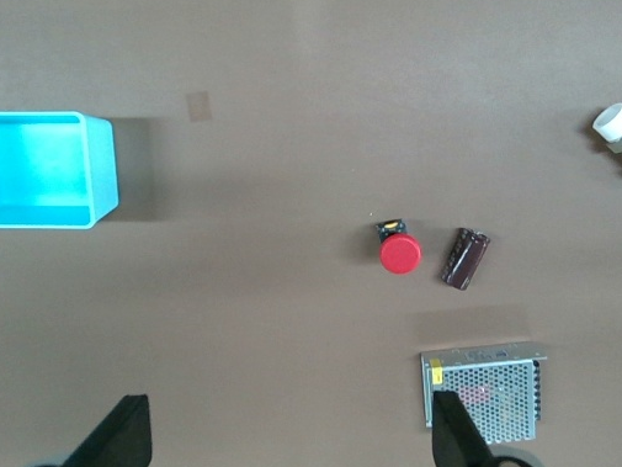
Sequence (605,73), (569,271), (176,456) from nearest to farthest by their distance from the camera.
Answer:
(605,73) < (569,271) < (176,456)

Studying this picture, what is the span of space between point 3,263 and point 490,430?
579 mm

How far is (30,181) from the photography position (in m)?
0.520

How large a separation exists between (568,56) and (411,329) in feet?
1.080

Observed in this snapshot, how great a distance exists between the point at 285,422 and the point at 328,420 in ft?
0.169

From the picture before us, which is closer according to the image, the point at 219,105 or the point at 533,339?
the point at 219,105

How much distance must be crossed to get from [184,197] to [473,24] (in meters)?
0.346

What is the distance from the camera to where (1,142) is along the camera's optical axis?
20.08 inches

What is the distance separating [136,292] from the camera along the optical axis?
544mm

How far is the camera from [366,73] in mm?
477

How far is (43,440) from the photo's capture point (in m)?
0.595

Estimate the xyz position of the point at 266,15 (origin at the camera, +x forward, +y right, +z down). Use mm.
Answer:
(469, -44, -217)

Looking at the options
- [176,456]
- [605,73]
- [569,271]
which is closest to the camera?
[605,73]

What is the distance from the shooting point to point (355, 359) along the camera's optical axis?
21.69 inches

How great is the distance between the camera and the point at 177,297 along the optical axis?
0.543 metres

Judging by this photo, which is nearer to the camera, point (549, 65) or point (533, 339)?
point (549, 65)

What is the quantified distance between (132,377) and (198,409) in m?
0.087

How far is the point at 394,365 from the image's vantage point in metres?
0.551

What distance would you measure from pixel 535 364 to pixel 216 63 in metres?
0.466

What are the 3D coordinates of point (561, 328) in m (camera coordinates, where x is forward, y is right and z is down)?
(0.532, 0.283, 0.107)

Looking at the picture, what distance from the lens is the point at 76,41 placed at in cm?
48.3

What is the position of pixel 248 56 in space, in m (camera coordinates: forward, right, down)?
(0.479, -0.063, -0.179)

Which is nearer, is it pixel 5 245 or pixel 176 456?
pixel 5 245
